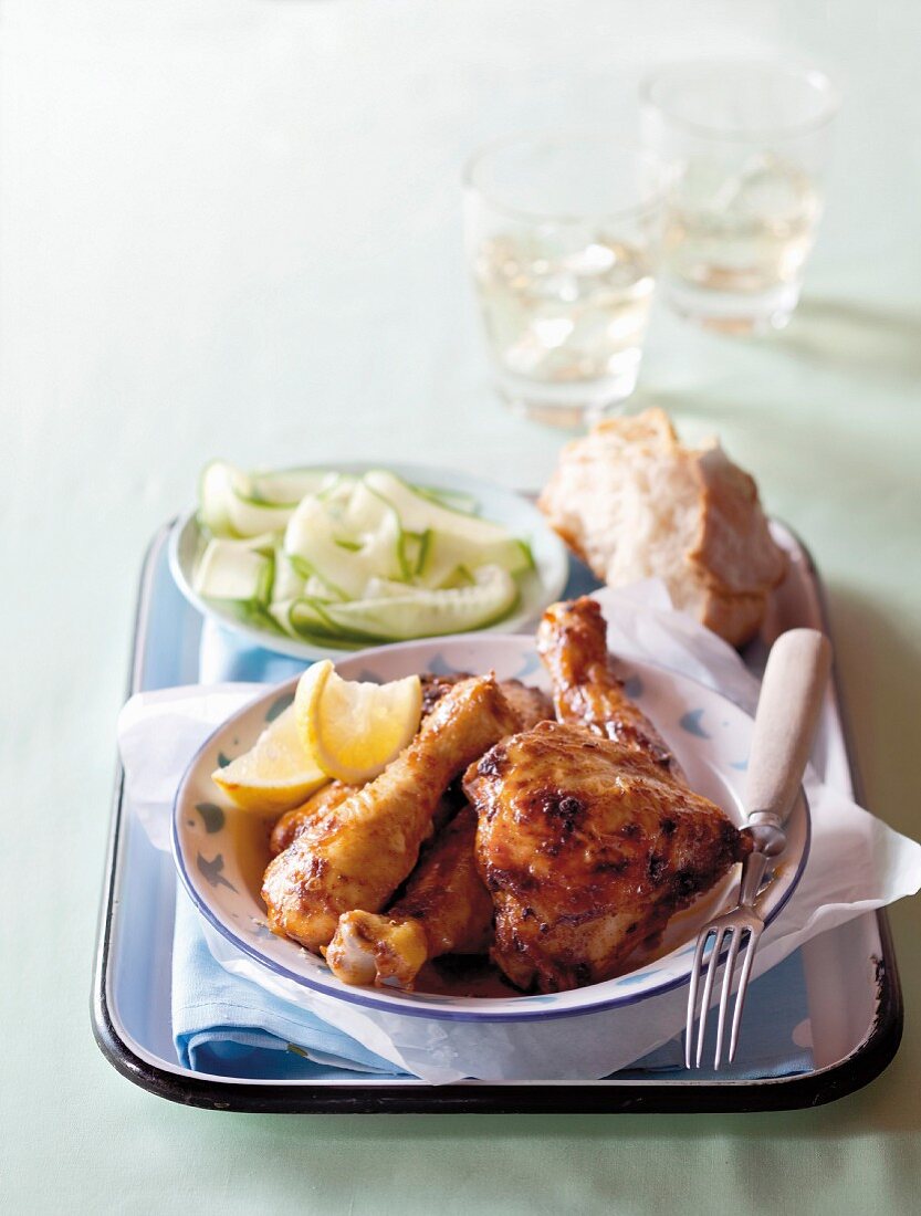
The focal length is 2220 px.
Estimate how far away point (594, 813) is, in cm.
74.4
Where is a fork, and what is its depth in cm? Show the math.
Location: (762, 823)
Opposite edges: (696, 1067), (809, 629)
Size in the image = sqrt((809 - 696)**2 + (1067 - 629)**2) = 452 px
Physical size ~ 16.6 cm
Distance from the camera = focal length * physical size / size in the image = 2220 * 16.6 / 452 = 81.5 cm
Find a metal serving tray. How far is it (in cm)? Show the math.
Location: (147, 943)
Opposite edges: (105, 907), (896, 979)
Size in the image = sqrt((896 - 105)**2 + (979 - 907)**2) = 794 px
Physical size ~ 28.3 cm
Distance from the camera = focal length * physical size / size in the image = 2220 * 28.3 / 794 = 79.1 cm
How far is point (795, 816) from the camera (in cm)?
79.1
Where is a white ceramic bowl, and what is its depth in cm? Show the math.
Location: (241, 838)
Opposite edges: (178, 867), (801, 799)
Size in the image = sqrt((801 - 178)**2 + (867 - 799)**2) = 627 px
Physical size ~ 22.5 cm
Distance from the camera = focal length * physical size / size in the image = 2220 * 22.5 / 627 = 79.7 cm
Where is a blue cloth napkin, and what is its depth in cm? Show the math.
Location: (324, 1049)
Opposite edges: (178, 937), (810, 1065)
Size in the image = sqrt((810 - 178)**2 + (1065 - 937)**2) = 645 px
Physical size ~ 22.3 cm
Distance from the camera = focal length * physical size / size in the image = 2220 * 22.3 / 645 = 76.8 cm
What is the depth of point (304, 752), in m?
0.824
